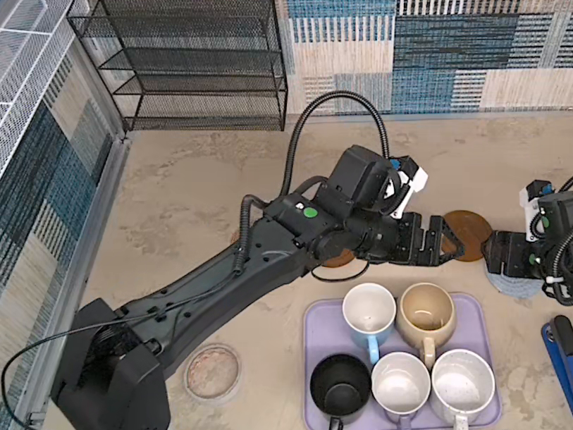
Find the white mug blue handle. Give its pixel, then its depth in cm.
(368, 310), 91.1 cm
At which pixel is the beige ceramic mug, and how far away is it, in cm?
(426, 316), 91.4 cm
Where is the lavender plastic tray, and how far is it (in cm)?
(327, 330), 90.3 cm
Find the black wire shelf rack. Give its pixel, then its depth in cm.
(199, 53), 113.2 cm
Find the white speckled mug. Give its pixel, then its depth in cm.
(463, 379), 84.4 cm
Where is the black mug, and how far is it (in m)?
(340, 382), 0.841 m
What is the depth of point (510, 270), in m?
0.783
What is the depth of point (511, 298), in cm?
94.7
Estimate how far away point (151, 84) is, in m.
1.154
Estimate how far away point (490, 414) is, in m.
0.820
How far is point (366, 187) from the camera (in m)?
0.629
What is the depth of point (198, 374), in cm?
86.9
